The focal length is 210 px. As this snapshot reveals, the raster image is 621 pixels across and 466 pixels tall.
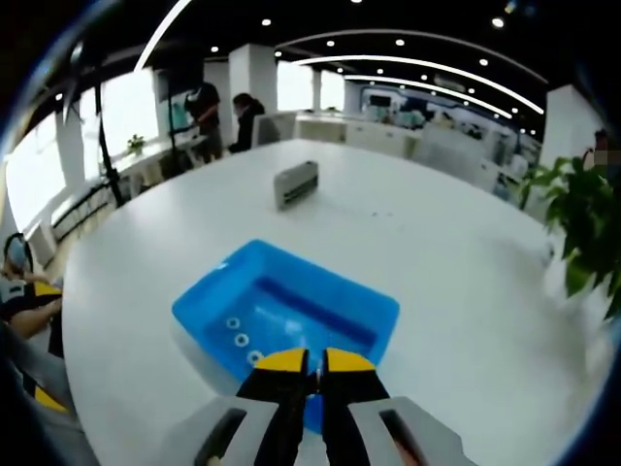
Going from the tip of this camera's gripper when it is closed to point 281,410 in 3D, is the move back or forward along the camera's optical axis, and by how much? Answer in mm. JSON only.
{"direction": "back", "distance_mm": 75}

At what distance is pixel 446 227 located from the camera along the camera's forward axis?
1.168ft

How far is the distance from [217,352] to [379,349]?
0.396ft

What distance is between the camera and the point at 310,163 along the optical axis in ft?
1.32

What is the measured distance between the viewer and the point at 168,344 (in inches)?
6.49

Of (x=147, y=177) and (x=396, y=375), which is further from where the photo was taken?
(x=147, y=177)

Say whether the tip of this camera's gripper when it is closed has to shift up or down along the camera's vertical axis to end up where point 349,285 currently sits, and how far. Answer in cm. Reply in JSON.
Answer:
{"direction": "up", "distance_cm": 2.7}

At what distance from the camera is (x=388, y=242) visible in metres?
0.31

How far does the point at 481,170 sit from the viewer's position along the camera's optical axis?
993 millimetres

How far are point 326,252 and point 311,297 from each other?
94 mm

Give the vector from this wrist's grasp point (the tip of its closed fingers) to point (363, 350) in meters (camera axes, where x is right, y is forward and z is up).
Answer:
(0.044, 0.051, -0.038)

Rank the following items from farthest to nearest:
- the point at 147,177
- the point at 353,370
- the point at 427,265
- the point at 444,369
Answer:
the point at 147,177 → the point at 427,265 → the point at 444,369 → the point at 353,370

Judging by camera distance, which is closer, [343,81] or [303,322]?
[303,322]

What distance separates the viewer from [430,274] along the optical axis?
25.7 centimetres

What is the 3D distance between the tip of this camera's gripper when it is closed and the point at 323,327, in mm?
74

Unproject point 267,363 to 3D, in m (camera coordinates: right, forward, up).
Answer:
(-0.021, 0.081, -0.053)

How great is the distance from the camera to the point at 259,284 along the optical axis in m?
0.24

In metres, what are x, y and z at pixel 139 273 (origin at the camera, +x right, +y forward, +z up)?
(-0.280, 0.241, -0.042)

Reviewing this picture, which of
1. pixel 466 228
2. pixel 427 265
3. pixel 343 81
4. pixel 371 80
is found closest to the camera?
pixel 427 265

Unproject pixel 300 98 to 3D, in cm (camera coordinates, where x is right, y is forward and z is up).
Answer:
(-34.2, 434.5, 388.2)

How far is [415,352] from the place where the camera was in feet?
0.56

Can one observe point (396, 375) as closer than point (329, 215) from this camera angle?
Yes

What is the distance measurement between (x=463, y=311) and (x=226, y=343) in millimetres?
282

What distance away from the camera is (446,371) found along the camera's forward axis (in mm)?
148

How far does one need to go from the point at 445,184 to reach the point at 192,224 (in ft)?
2.40

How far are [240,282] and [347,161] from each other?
1.972ft

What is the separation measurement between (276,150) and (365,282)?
2.434ft
